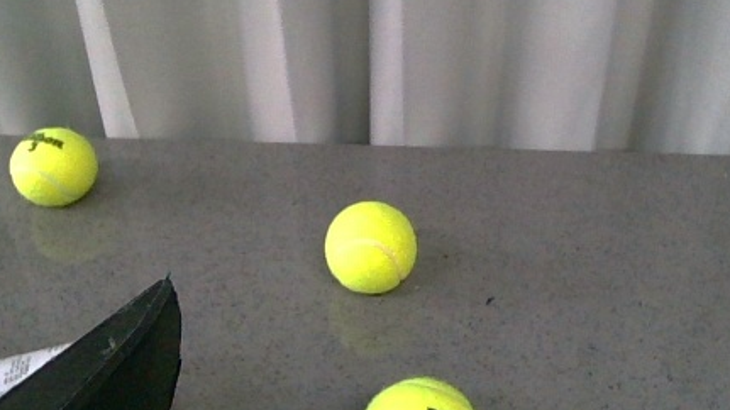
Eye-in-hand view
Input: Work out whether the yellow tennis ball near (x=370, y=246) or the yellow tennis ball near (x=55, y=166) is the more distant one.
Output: The yellow tennis ball near (x=55, y=166).
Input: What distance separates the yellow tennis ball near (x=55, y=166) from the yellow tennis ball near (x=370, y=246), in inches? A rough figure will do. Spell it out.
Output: Twelve inches.
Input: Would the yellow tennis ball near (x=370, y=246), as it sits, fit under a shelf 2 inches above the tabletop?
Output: No.
